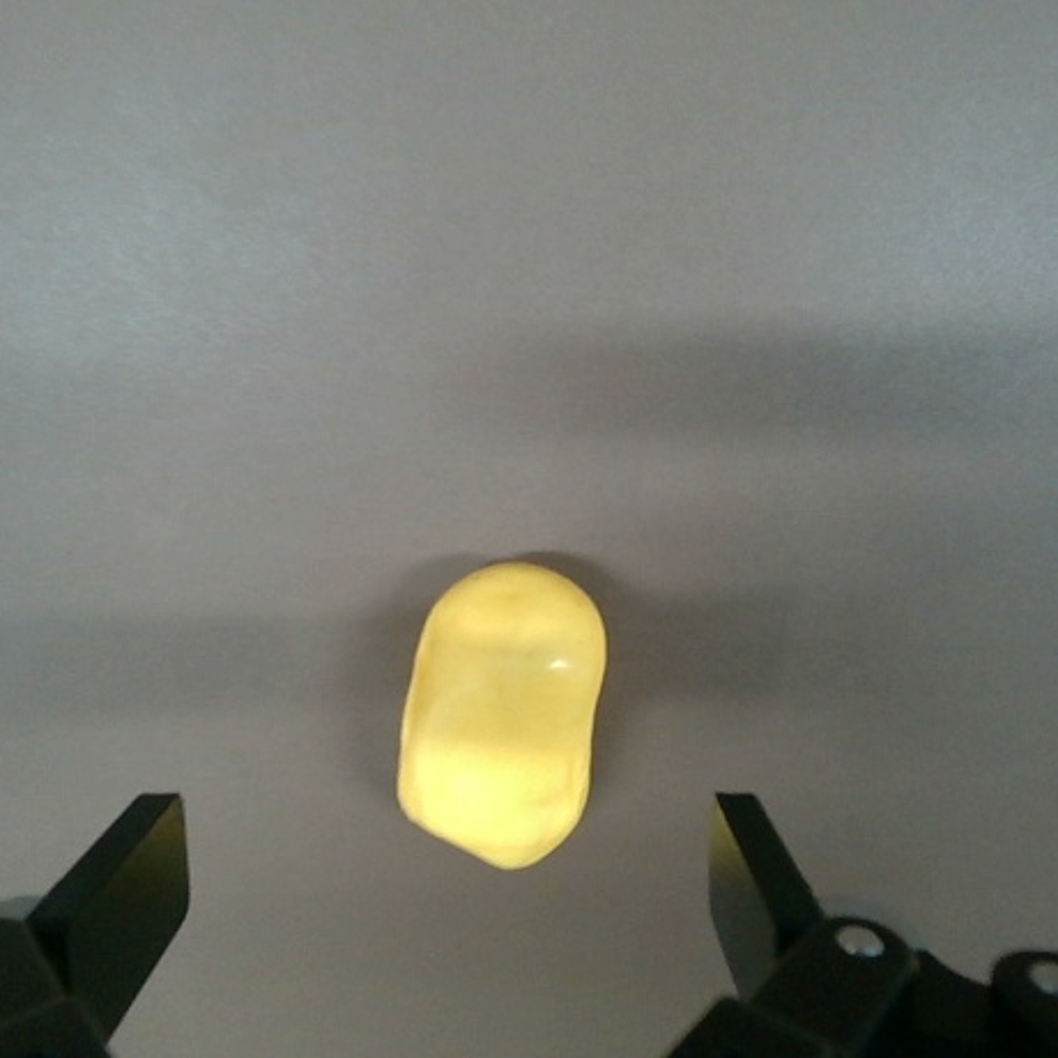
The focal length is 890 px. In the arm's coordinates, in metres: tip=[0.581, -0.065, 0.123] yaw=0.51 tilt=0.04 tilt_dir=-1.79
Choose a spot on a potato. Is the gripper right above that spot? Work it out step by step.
Potato: at (500, 709)
Where the gripper would land: (476, 709)
Error right in the image ~ 0.006 m
Error up in the image ~ 0.000 m
Image right, in the arm's axes = (cos(yaw), sin(yaw)) = (cos(0.51), sin(0.51)) = (0.873, 0.488)
Image up, in the arm's axes = (-sin(yaw), cos(yaw)) = (-0.488, 0.873)
Move = error right * image right + error up * image up = 0.006 * (0.873, 0.488) + 0.000 * (-0.488, 0.873) = (0.005, 0.003) m
New position = tip + move = (0.581, -0.065) + (0.005, 0.003) = (0.586, -0.062) m
Distance to move = sqrt(0.005**2 + 0.003**2) = 0.006 m
Lined up (within 0.02 m)? 0.006 < 0.02, so yes
